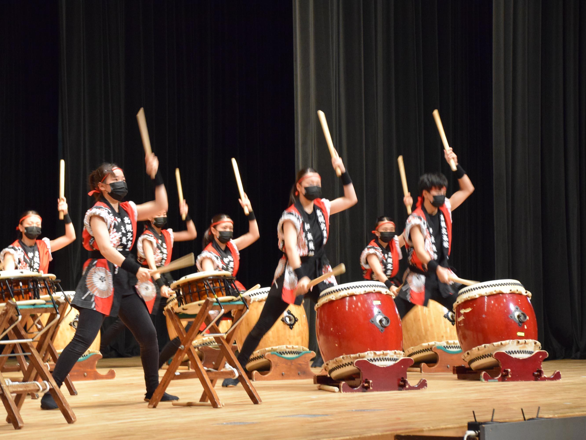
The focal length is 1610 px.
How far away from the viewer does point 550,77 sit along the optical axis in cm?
1380

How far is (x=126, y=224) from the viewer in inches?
280

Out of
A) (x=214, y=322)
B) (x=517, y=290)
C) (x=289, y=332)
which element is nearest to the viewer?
(x=214, y=322)

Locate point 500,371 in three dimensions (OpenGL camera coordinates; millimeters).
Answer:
(1165, -852, -9067)

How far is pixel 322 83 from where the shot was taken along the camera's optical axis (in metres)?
13.3

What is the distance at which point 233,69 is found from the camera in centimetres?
1708

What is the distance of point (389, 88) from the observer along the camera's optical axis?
14.6 meters

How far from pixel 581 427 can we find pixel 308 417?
5.90 feet

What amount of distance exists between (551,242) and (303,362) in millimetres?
3876

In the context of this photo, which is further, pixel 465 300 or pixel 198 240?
pixel 198 240

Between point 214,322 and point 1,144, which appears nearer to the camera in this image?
point 214,322

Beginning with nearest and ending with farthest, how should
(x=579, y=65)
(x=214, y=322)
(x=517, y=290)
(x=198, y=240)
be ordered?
(x=214, y=322), (x=517, y=290), (x=579, y=65), (x=198, y=240)

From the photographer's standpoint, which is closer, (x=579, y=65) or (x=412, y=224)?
(x=412, y=224)

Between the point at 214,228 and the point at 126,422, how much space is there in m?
5.97

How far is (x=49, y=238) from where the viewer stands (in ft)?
53.4

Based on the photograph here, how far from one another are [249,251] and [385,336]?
8977mm

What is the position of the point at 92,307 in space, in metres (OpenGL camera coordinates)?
(-0.85, -0.37, -6.86)

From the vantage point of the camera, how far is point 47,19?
16131mm

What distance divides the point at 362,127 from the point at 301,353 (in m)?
3.45

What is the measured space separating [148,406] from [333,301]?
4.56ft

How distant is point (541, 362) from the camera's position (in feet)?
35.6

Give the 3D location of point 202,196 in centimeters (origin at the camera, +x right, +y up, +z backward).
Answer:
(-94, 25, -1679)

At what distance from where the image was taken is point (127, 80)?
16.0 metres
